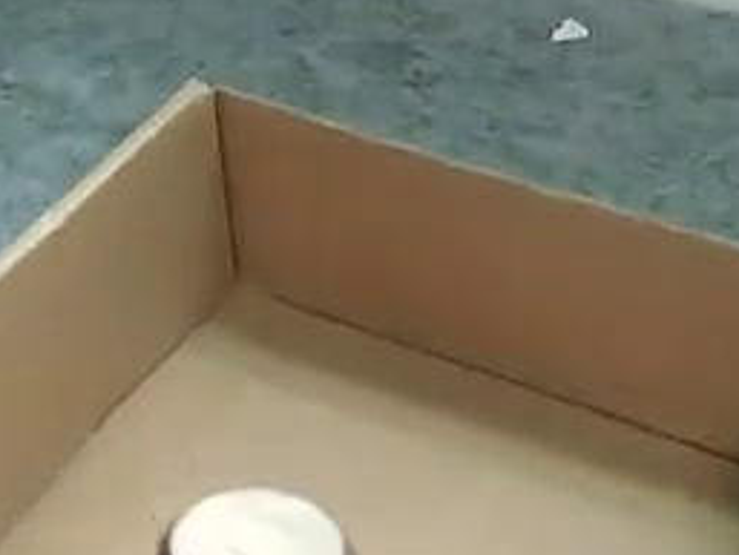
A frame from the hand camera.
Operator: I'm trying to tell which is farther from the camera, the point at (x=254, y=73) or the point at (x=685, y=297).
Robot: point at (x=254, y=73)
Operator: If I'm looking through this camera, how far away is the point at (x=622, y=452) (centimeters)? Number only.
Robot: 25.1
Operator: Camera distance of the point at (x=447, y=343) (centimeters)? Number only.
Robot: 26.6
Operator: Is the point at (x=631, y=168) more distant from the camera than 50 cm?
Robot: No.
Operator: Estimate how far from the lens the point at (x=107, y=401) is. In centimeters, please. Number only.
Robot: 25.2
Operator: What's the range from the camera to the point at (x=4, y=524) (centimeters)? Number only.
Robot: 23.2
